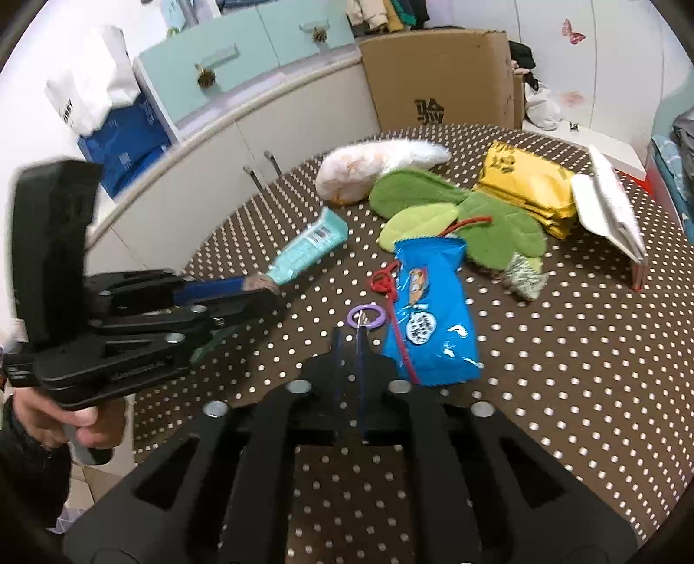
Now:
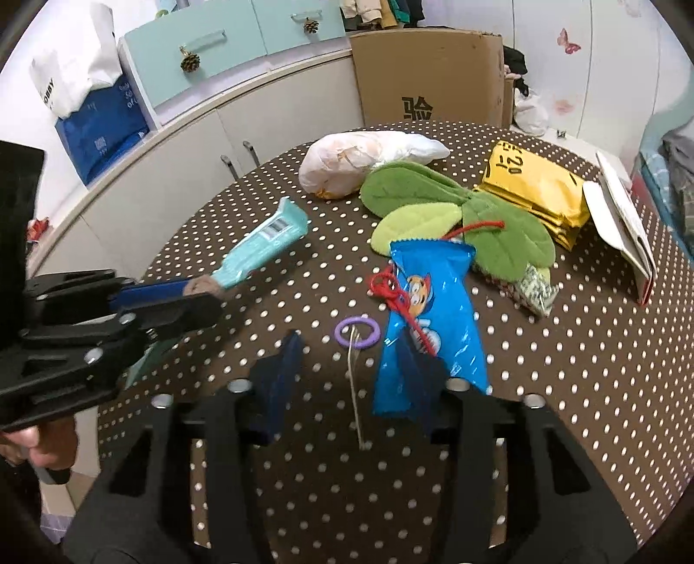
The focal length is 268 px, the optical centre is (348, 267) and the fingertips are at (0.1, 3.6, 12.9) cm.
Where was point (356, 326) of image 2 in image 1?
[365, 311]
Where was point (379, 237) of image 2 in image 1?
[386, 237]
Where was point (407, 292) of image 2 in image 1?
[408, 282]
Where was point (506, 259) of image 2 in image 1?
[495, 251]
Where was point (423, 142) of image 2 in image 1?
[424, 149]
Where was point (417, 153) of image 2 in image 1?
[419, 159]
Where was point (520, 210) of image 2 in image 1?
[512, 206]
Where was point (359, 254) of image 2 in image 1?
[370, 252]
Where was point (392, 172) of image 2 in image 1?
[396, 178]
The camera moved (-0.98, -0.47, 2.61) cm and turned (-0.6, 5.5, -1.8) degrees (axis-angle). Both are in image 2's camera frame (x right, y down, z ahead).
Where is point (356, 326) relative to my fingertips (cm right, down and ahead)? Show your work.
In image 1: (365, 311)
Lens distortion: small
With the camera's turn undone = (365, 311) rotated by (0.6, -5.5, 1.8) degrees = (338, 308)
Disparity in x = 338 - 356 = -18 px
Pixels from centre = 338 - 348 = -10 px
Depth = (focal length * move right - pixels from centre * move ahead) / disparity = (268 * (-0.98) - (-10) * 2.61) / (-18) = (-262.64 - (-26.1)) / (-18) = -236.54 / (-18) = 13.1 cm
Right of the camera = (x - centre x) * depth / focal length = (356 - 348) * 13.1 / 268 = 0.4 cm
Down from the camera = (y - centre y) * depth / focal length = (326 - 267) * 13.1 / 268 = 2.9 cm
From the fingertips = (right, down, depth) - fingertips = (0.4, 2.9, 13.1) - (0.1, 3.6, 12.9) = (0.3, -0.7, 0.2) cm
Is that point where the fingertips would close? yes
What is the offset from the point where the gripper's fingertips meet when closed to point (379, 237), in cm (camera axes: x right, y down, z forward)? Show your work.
In image 1: (386, 237)
Lens distortion: small
With the camera's turn undone = (386, 237) rotated by (0.6, -5.5, 1.8) degrees = (361, 235)
Disparity in x = 361 - 379 = -18 px
Pixels from centre = 361 - 348 = 13 px
Depth = (focal length * move right - pixels from centre * move ahead) / disparity = (268 * (-0.98) - 13 * 2.61) / (-18) = (-262.64 - 33.93) / (-18) = -296.57 / (-18) = 16.5 cm
Right of the camera = (x - centre x) * depth / focal length = (379 - 348) * 16.5 / 268 = 1.9 cm
Down from the camera = (y - centre y) * depth / focal length = (237 - 267) * 16.5 / 268 = -1.8 cm
From the fingertips = (right, down, depth) - fingertips = (1.9, -1.8, 16.5) - (0.1, 3.6, 12.9) = (1.8, -5.4, 3.6) cm
Is that point where the fingertips would close? no
